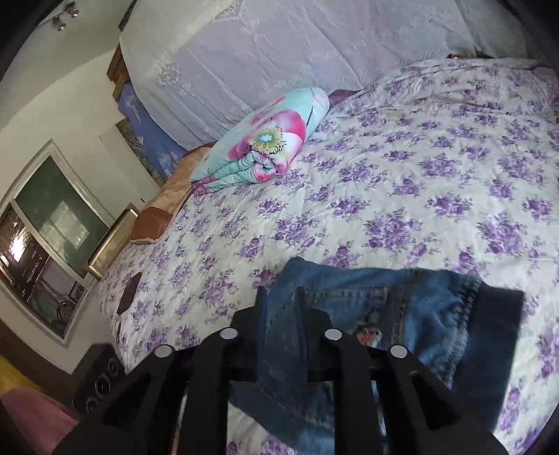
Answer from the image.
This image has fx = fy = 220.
Say the depth of the spot at pixel (178, 196). (Unit: cm)

75.5

What's the depth to the spot at pixel (353, 231) (cm)?

28.9

Is the spot at pixel (382, 273) further away from the camera than the spot at pixel (187, 338)?

no

